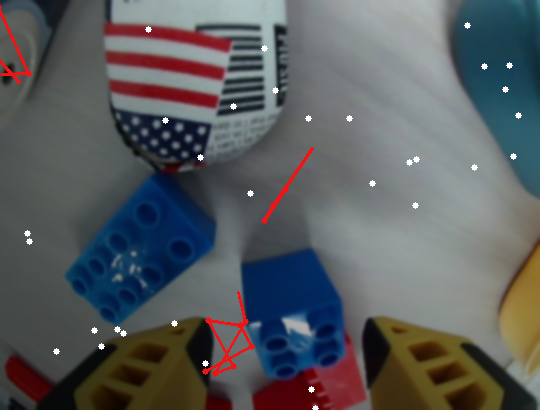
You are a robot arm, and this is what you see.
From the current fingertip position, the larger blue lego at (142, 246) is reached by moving 46 mm to the left, 33 mm up and 10 mm forward.
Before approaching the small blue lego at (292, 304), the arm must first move 3 mm to the right and 15 mm up.
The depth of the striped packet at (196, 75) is 64 mm.
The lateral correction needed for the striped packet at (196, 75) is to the left.
